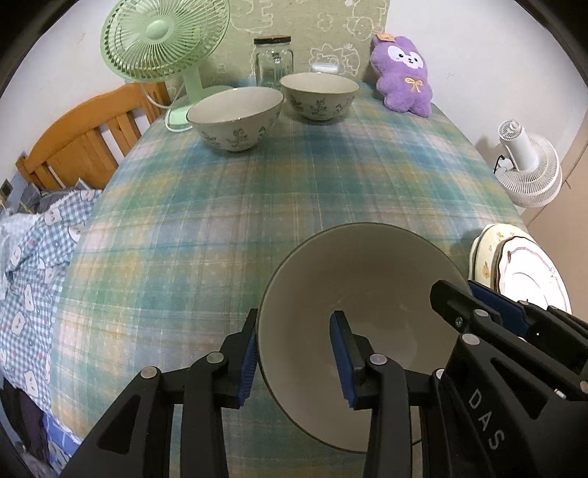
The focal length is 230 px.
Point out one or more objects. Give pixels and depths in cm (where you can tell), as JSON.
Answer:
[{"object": "purple plush toy", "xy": [402, 73]}, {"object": "large grey-green bowl", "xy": [367, 295], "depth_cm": 14.1}, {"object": "glass jar", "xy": [274, 58]}, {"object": "white fan", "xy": [530, 165]}, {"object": "green fan", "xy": [166, 40]}]

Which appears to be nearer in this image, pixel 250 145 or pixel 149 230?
pixel 149 230

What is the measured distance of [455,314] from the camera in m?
0.089

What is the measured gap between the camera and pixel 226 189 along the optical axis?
243 mm

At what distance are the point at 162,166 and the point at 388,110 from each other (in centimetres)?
43.4

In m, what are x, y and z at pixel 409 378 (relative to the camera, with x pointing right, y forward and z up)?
(0.041, 0.066, -0.044)

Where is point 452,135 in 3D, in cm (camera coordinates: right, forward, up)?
(33.1, 34.1, 25.5)

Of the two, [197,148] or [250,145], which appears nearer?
[250,145]

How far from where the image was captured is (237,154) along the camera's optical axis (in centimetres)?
27.6

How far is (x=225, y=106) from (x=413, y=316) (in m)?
0.339

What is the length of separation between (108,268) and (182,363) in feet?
0.485

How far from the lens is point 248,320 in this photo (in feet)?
0.339

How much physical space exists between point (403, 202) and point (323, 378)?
0.208m

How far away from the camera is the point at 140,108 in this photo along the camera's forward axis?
425 mm

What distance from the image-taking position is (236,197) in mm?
237

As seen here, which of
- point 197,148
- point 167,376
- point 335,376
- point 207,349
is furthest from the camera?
point 197,148

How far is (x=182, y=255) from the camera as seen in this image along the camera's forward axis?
201 mm

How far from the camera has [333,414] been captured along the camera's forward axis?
91 mm
